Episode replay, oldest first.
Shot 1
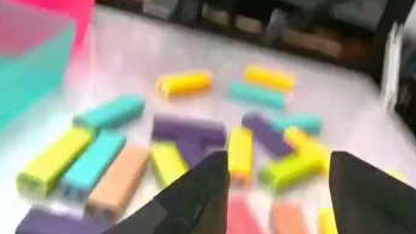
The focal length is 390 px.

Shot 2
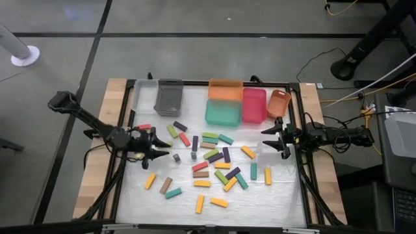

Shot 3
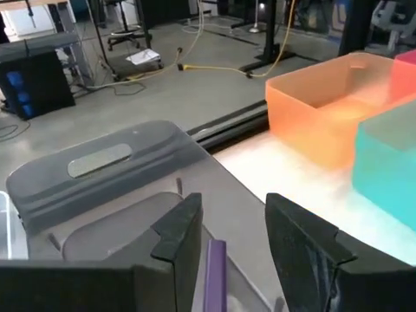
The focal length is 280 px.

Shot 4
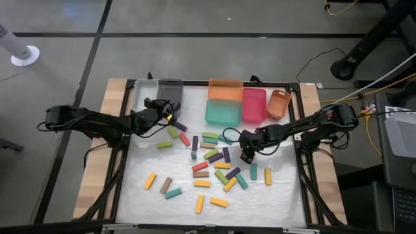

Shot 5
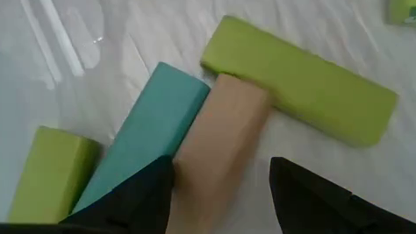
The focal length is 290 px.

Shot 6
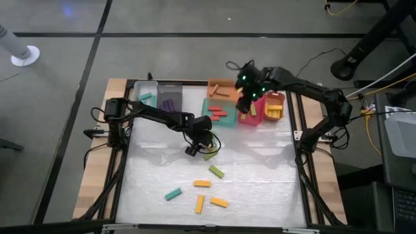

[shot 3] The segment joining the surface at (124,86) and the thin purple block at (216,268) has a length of 283.3 centimetres.
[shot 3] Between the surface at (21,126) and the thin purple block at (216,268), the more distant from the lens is the surface at (21,126).
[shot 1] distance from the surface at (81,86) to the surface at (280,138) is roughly 23.1 centimetres
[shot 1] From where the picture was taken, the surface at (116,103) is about 40.7 centimetres away.
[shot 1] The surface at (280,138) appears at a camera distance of 41.8 centimetres.
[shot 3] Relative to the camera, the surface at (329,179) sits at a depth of 30.3 centimetres.
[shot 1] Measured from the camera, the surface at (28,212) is 26.5 centimetres away.
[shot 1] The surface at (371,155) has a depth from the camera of 46.3 centimetres.
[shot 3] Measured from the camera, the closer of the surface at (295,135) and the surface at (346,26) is the surface at (295,135).
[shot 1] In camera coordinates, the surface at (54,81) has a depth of 42.8 centimetres.
